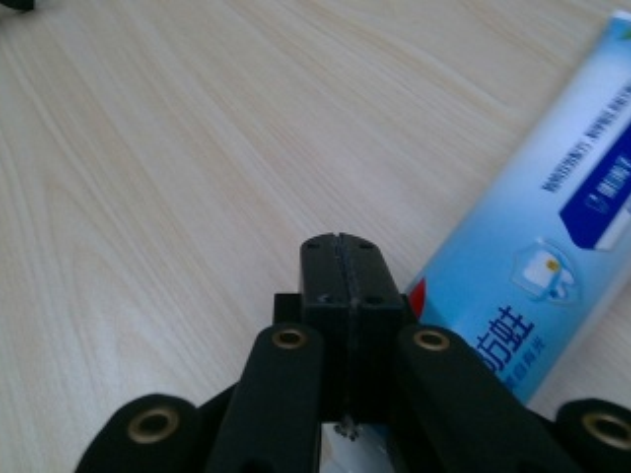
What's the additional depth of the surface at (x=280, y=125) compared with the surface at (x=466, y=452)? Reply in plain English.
12.5 cm, approximately.
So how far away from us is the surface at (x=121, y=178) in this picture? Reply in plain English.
Maybe 17.3 cm.
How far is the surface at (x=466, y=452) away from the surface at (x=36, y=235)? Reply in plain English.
roughly 17.5 cm
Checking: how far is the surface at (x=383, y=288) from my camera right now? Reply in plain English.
It's about 8.5 cm away.
